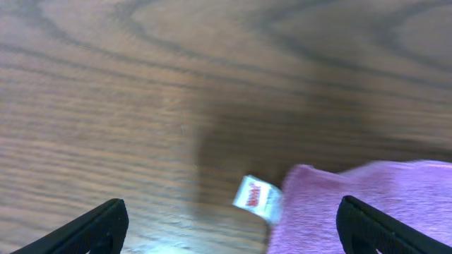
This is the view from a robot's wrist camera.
The white tag — how wide is it in reality? Use centimeters. Just the number.
Answer: 3.0
What is the distance between the camera and the purple cloth? Use centimeters. Just the number.
Answer: 14.7
